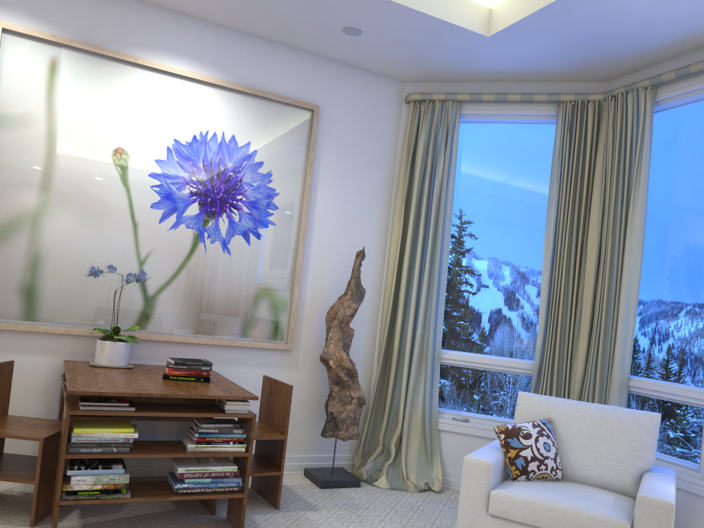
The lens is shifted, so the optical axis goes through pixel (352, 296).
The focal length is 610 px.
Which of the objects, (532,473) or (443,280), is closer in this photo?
(532,473)

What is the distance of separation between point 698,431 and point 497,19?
225 centimetres

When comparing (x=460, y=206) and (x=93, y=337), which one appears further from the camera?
(x=460, y=206)

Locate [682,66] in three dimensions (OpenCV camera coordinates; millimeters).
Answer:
(1701, -1186, 3134)

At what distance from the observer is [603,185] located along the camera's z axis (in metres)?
3.43

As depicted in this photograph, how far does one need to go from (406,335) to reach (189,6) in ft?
7.26

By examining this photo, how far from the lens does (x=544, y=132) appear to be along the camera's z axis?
372 cm

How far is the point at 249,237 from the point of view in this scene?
137 inches

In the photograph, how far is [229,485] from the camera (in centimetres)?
257

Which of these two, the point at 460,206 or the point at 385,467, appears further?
the point at 460,206

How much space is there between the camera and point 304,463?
369cm

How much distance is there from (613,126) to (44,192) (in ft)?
10.00

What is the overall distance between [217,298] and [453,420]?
159 cm

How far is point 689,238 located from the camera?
10.1ft

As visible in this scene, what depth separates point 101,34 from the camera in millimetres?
3113

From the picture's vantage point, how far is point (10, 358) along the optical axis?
2.98 m

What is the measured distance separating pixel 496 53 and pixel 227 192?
167cm

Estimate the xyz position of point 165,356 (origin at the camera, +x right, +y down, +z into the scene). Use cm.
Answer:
(-101, 32, 331)

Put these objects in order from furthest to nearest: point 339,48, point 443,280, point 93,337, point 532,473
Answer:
point 443,280
point 339,48
point 93,337
point 532,473

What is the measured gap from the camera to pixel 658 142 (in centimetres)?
330

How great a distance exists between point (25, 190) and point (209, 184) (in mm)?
905

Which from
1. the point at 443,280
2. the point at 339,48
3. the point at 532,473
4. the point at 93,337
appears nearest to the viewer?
the point at 532,473

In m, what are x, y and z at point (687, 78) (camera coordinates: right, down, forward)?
(1.71, -1.11, 3.10)
